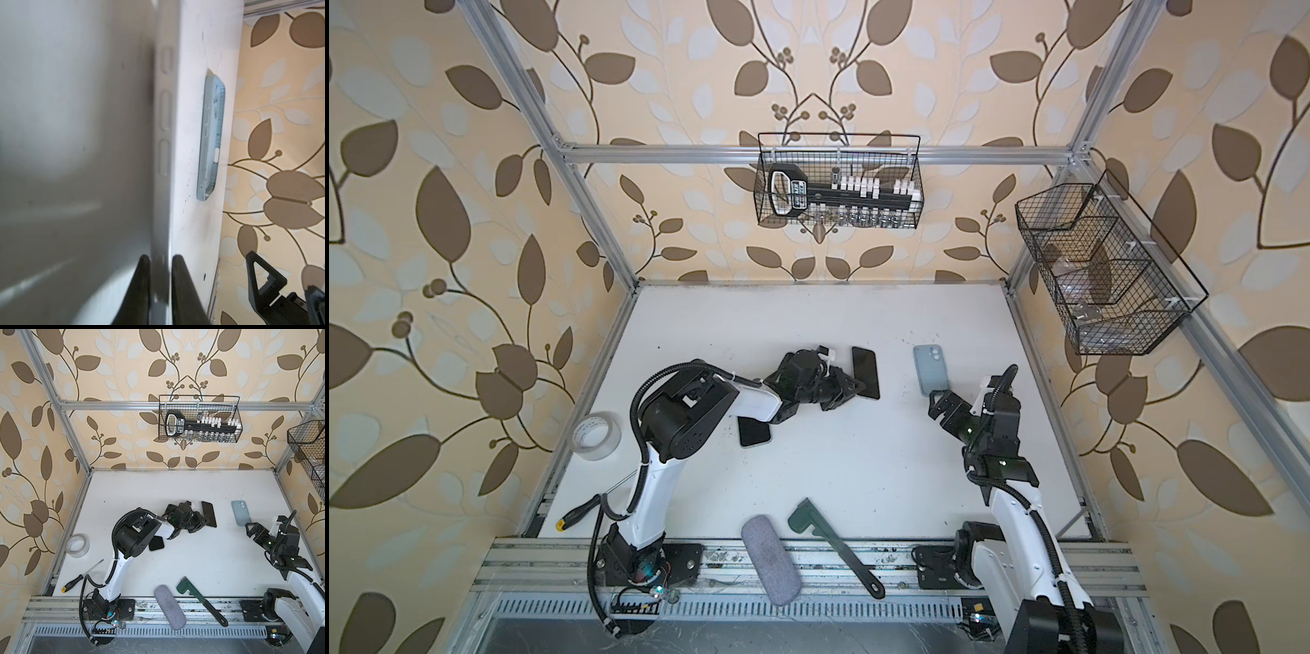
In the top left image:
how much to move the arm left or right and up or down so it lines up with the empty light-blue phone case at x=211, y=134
6.7 centimetres right, 1.1 centimetres up

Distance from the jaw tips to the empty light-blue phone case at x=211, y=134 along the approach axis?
roughly 16.6 centimetres

